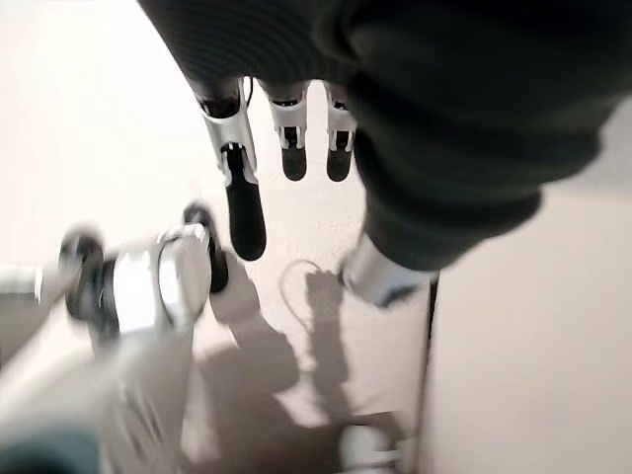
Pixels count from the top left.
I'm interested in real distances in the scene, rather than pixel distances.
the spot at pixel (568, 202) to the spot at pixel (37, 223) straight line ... 91.1 centimetres
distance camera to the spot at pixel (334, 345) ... 72.8 centimetres
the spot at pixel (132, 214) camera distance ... 60.0 centimetres
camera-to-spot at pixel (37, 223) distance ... 57.3 centimetres
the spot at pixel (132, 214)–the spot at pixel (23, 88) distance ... 28.3 centimetres
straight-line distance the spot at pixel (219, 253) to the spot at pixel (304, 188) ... 23.6 centimetres
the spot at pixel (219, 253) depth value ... 63.7 centimetres
